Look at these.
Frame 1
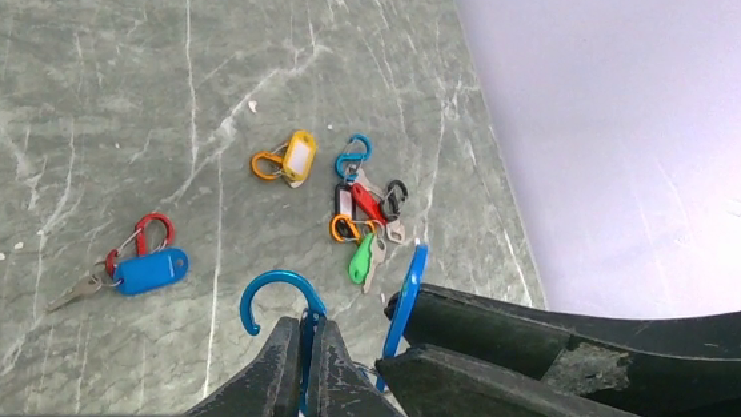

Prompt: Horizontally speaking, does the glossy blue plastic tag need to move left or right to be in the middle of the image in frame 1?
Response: right

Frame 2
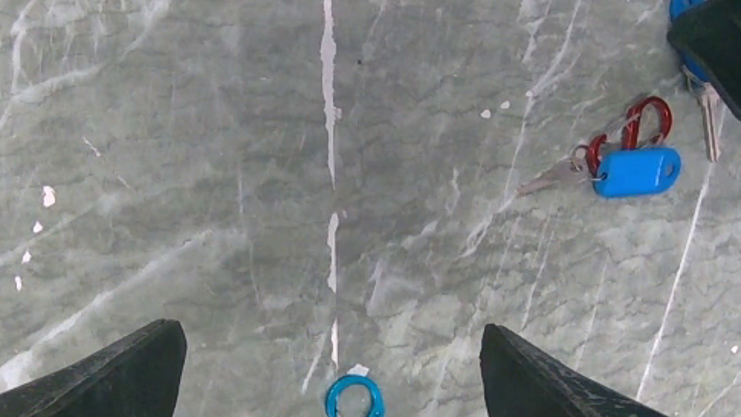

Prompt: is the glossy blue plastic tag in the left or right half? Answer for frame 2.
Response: right

